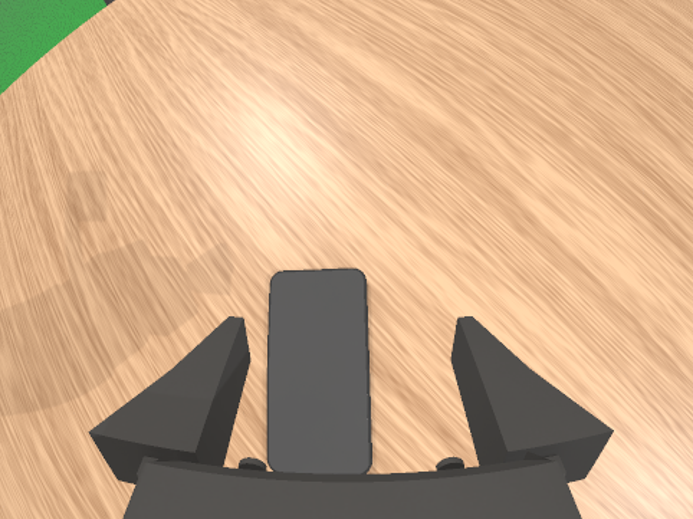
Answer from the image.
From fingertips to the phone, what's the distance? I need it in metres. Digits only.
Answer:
0.179
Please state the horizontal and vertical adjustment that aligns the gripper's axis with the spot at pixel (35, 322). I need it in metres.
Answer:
left by 0.308, down by 0.141
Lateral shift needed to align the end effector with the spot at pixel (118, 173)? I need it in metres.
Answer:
left by 0.235
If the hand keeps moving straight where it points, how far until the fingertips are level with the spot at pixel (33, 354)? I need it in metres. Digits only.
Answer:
0.141
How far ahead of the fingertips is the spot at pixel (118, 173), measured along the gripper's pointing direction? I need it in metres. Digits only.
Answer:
0.274
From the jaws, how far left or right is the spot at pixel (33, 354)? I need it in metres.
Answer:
left by 0.303
